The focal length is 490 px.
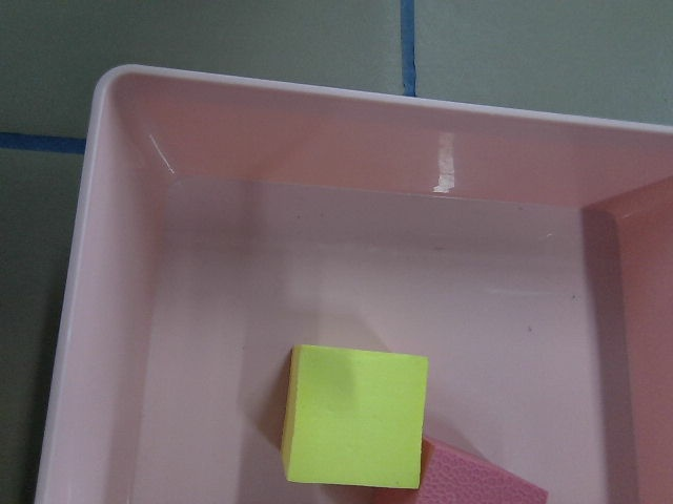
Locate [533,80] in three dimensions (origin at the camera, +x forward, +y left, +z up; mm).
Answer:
(359, -145, 129)

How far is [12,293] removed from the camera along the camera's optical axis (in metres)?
0.28

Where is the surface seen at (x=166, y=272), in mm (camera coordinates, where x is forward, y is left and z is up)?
(290, 101, -10)

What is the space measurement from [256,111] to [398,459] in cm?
17.8

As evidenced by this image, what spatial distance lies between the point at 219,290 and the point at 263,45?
16.9 centimetres

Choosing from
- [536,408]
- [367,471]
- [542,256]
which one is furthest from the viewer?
[542,256]

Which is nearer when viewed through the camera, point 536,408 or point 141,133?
point 141,133

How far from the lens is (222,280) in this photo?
0.29 metres

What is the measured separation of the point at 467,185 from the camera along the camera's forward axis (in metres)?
0.31

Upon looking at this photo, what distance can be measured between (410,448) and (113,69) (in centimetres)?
21.6

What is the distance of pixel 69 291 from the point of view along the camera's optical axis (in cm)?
18.6

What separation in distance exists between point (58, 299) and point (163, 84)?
0.15 m

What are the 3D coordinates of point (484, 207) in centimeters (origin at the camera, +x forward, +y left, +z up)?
(33.0, -9.9, 3.2)

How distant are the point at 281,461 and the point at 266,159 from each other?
173 mm

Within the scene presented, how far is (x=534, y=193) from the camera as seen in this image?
0.32 metres

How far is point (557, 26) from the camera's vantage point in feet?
1.22

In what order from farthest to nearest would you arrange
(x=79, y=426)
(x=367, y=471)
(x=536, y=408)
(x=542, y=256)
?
(x=542, y=256), (x=536, y=408), (x=367, y=471), (x=79, y=426)

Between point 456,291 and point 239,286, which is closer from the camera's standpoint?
point 239,286

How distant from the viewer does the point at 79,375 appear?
19.3 cm

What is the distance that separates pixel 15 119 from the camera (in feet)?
0.97

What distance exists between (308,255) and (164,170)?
0.328ft

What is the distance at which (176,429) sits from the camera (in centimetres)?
27.4

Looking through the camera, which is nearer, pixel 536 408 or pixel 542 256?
pixel 536 408
